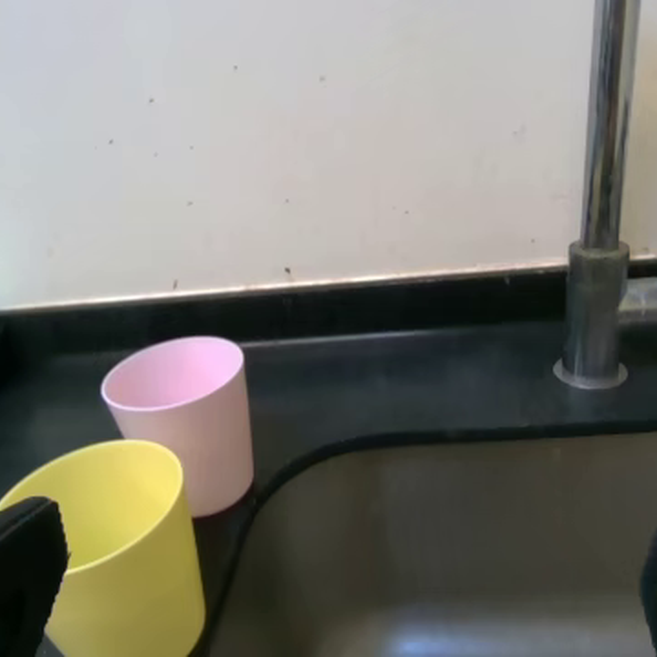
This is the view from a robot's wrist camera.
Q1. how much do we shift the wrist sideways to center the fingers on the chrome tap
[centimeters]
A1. right by 17

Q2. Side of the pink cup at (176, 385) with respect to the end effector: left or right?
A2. left

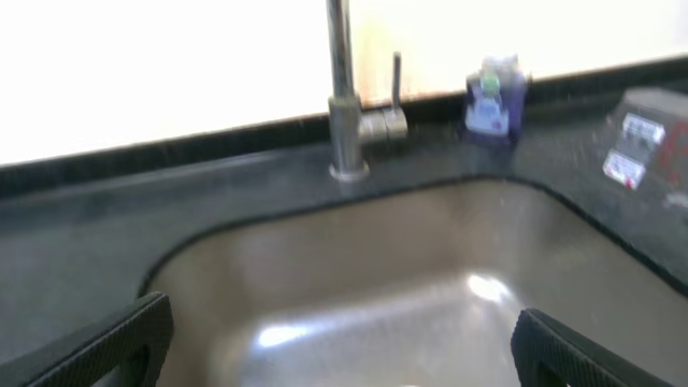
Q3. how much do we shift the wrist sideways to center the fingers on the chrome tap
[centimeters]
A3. right by 1

